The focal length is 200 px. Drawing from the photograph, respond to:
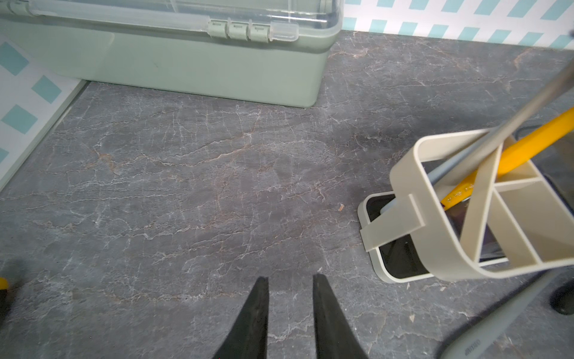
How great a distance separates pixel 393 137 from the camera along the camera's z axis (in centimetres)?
27.2

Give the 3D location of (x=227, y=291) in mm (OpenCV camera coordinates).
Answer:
(-59, 104, 189)

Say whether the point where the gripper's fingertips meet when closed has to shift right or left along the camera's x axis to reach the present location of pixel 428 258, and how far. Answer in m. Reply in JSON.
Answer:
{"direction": "right", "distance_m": 0.084}

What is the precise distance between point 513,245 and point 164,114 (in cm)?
36.2

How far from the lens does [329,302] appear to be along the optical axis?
7.5 cm

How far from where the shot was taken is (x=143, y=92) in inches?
11.71

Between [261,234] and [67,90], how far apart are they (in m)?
0.363

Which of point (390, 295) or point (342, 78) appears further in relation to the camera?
point (342, 78)

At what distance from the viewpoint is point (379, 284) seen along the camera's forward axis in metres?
0.195

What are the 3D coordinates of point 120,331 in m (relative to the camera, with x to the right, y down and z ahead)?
(-0.148, 0.128, 0.175)

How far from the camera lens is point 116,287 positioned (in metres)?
0.189

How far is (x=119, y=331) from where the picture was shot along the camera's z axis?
0.573 feet

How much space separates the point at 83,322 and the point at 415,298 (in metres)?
0.302

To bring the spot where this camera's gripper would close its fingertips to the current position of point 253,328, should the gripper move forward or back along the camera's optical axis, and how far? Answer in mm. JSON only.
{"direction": "back", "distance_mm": 31}

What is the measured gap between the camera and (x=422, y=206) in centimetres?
12.1

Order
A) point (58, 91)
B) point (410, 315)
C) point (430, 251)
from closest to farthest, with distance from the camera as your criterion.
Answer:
point (430, 251), point (410, 315), point (58, 91)

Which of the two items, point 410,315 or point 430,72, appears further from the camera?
point 430,72

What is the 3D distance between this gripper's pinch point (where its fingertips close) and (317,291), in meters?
0.019

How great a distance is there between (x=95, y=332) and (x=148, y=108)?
0.800 ft

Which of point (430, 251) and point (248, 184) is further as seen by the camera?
point (248, 184)

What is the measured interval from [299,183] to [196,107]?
0.597 ft

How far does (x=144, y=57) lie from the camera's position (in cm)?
23.6

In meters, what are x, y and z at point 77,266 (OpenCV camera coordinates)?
(-0.208, 0.085, 0.196)

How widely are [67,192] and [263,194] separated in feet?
0.733

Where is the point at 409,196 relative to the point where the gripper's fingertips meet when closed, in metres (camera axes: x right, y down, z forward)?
(0.077, -0.037, 0.033)

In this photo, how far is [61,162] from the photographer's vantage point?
0.245m

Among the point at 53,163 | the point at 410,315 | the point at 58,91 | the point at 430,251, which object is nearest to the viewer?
the point at 430,251
